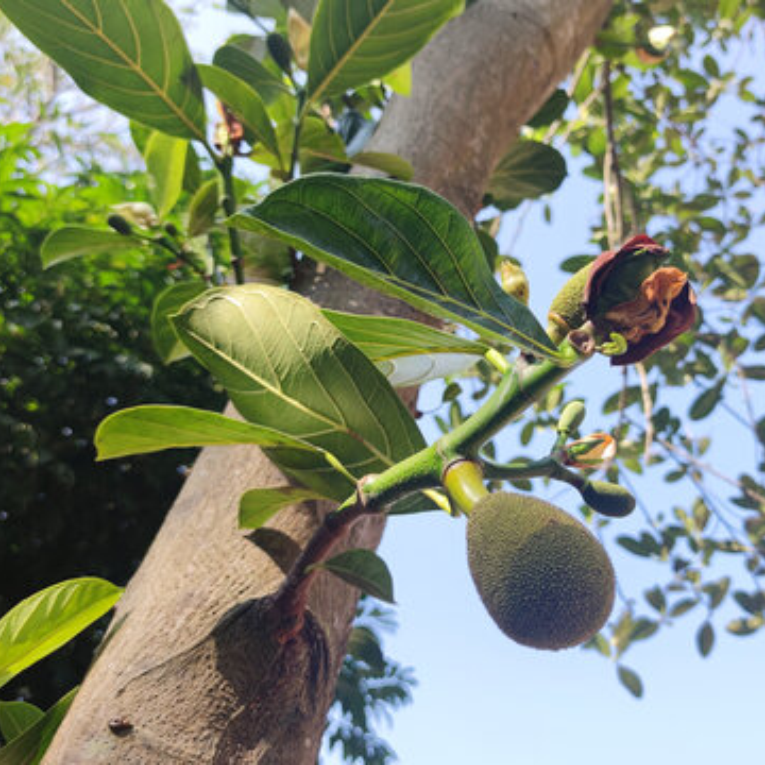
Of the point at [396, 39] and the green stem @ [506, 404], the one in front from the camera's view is the green stem @ [506, 404].
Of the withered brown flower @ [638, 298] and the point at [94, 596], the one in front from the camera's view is the withered brown flower @ [638, 298].
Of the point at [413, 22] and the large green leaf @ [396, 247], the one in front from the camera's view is the large green leaf @ [396, 247].
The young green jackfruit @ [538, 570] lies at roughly 40.0cm from the camera.
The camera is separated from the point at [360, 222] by 44.5cm.
